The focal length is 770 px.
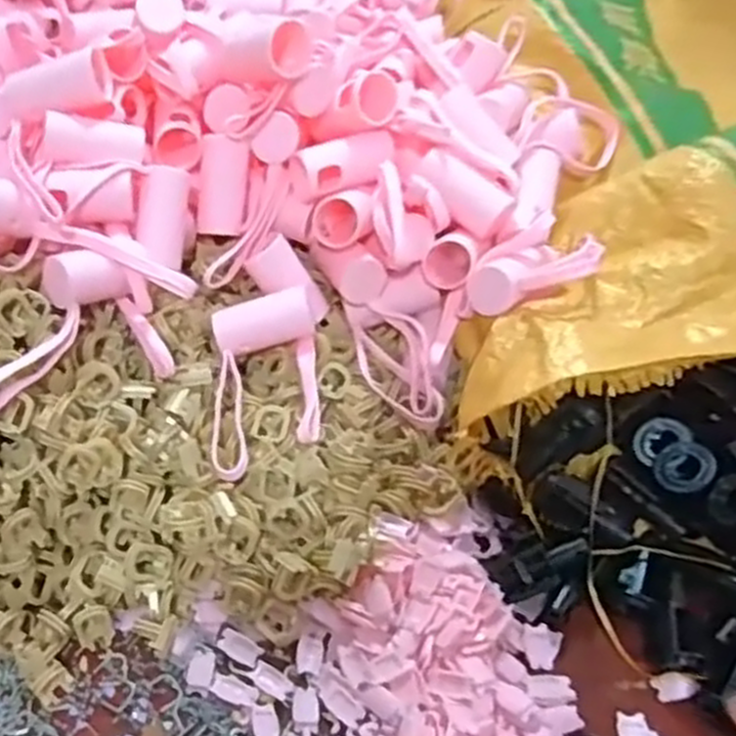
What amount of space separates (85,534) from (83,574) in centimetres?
2.4

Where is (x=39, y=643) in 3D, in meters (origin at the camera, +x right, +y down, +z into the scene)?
(-0.186, 0.158, 0.391)

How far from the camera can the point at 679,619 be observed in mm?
470

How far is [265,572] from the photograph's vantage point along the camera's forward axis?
0.424 m

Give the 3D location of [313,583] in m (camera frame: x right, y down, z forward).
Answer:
(-0.034, 0.124, 0.429)

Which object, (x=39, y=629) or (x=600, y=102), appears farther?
(x=600, y=102)

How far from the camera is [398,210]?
51.2 centimetres

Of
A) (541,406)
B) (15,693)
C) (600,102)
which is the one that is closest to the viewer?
(15,693)

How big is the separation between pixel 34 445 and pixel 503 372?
276 mm

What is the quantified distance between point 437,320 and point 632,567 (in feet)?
0.642

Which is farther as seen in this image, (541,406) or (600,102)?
(600,102)

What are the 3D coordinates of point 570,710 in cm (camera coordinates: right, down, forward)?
(10.2, 18.5, 42.5)

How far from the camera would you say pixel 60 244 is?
1.508 ft

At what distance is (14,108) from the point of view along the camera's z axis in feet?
1.509

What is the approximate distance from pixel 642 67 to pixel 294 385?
1.085 feet

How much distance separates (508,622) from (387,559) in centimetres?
7.3

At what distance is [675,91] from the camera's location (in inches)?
24.10

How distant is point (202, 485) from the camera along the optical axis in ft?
1.420

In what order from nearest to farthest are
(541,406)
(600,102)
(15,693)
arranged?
(15,693)
(541,406)
(600,102)

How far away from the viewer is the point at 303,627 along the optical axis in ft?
1.401

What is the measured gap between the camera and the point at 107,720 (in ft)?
1.236

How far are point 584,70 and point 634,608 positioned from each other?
0.361 meters

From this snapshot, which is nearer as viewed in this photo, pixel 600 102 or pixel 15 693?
pixel 15 693
